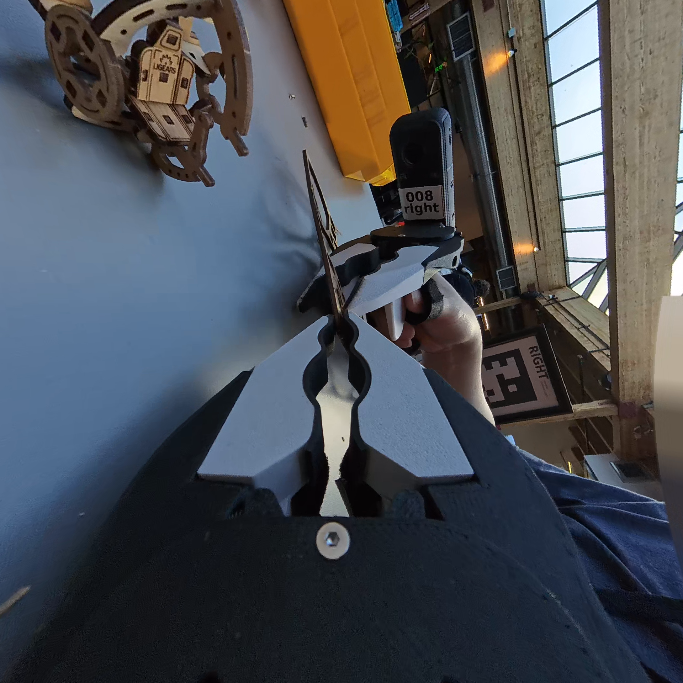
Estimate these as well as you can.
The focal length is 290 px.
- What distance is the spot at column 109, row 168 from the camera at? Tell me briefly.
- 3.7 inches.
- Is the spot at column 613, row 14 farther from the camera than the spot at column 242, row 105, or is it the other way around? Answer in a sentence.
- The spot at column 613, row 14 is more distant.
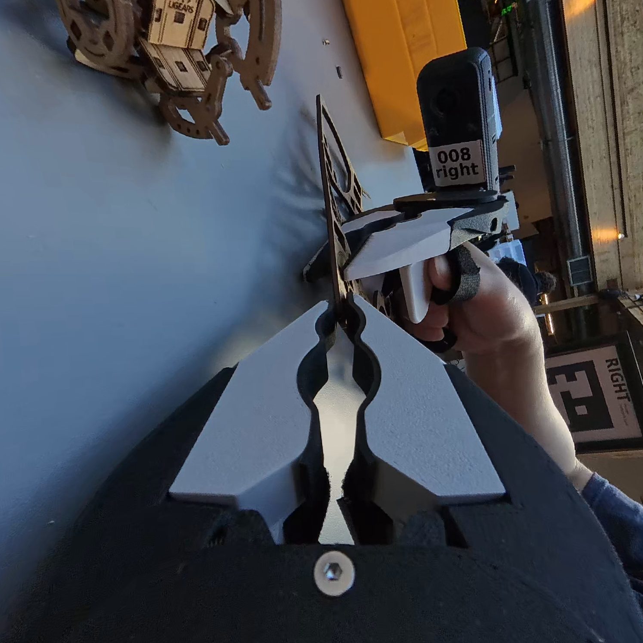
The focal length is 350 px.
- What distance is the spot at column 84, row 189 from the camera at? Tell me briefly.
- 3.7 inches.
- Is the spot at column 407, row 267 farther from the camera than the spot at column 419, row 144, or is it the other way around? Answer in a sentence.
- The spot at column 419, row 144 is more distant.
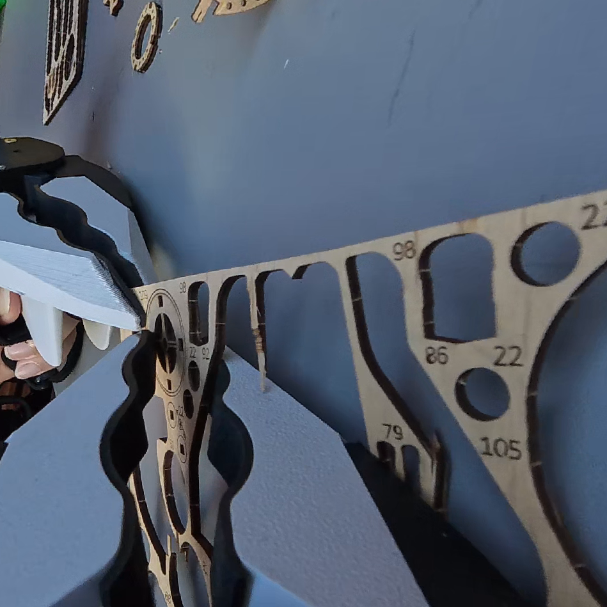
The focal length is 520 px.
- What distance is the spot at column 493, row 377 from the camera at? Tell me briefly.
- 3.6 inches.
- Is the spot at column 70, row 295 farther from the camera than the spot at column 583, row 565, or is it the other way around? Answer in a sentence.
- The spot at column 70, row 295 is more distant.
